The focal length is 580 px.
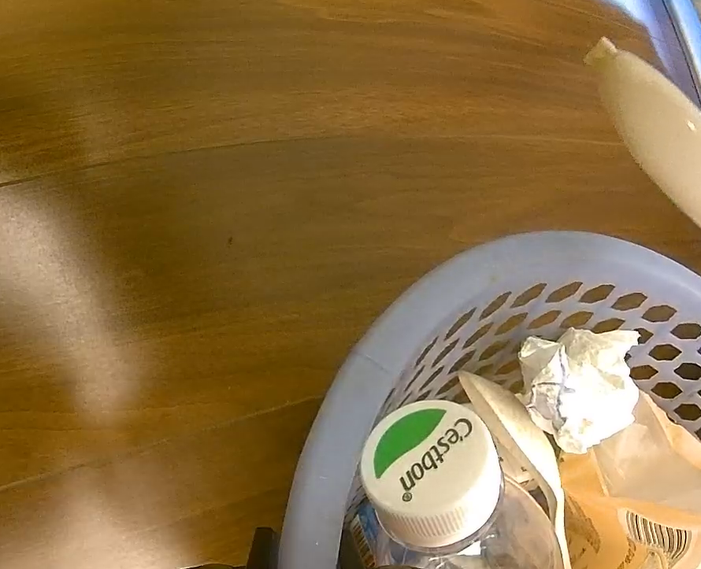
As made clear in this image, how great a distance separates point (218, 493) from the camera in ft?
0.862

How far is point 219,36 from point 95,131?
9.1 centimetres

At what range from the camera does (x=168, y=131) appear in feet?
0.927

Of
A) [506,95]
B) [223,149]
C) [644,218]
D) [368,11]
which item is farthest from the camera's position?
[644,218]

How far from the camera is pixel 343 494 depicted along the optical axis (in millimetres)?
106

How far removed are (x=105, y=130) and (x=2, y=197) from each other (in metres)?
0.059

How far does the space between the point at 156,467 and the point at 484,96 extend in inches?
12.55

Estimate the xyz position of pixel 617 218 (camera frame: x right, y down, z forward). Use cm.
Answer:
(22.0, -6.3, 45.4)

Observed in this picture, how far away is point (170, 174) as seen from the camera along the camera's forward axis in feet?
0.916

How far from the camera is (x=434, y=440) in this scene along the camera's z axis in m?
0.117

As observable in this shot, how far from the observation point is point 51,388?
0.234m

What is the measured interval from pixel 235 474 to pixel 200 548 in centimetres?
4.0

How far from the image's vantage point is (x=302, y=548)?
99 mm

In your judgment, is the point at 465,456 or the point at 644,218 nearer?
the point at 465,456

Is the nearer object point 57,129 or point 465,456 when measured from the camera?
point 465,456

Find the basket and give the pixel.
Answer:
[309,489]

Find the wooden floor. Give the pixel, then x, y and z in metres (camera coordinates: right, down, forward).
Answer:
[144, 134], at (-0.099, -0.078, 0.276)

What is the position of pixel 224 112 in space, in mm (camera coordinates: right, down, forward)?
(-63, -92, 299)

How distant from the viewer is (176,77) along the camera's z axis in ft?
0.950
